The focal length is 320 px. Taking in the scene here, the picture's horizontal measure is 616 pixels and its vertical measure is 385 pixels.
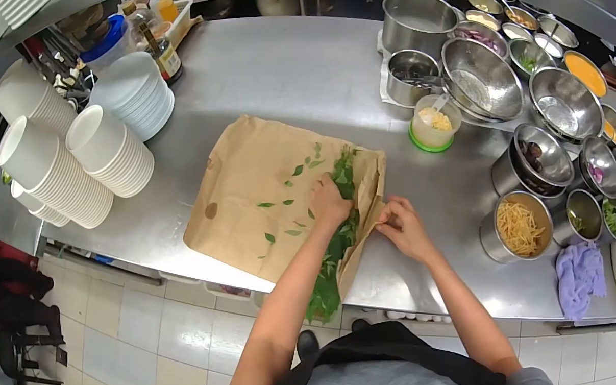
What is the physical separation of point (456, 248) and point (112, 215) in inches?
33.31

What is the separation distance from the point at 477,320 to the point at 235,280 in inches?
17.15

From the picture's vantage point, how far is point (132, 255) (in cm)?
63.1

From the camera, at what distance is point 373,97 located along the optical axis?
72.5 cm

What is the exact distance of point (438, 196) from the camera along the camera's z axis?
0.647 m

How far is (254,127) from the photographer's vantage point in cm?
70.4

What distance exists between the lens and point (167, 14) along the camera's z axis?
838mm

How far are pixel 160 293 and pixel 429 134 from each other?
1.548m

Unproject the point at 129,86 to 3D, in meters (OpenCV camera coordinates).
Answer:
(-0.423, -0.255, 0.621)

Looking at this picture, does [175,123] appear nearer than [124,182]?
No

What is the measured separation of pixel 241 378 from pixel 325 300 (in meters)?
0.259

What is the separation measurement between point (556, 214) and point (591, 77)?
0.511 meters

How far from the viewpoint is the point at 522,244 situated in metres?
0.505

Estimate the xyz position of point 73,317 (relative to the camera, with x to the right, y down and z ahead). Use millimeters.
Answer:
(-1619, 761, 1548)

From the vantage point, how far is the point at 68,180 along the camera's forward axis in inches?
21.58

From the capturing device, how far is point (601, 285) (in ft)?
1.556

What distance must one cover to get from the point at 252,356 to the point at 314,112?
0.561 meters

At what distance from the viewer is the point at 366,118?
2.323ft

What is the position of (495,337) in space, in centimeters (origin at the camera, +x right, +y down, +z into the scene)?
(27.1, 20.9, 36.2)

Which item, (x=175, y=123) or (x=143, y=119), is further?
(x=175, y=123)
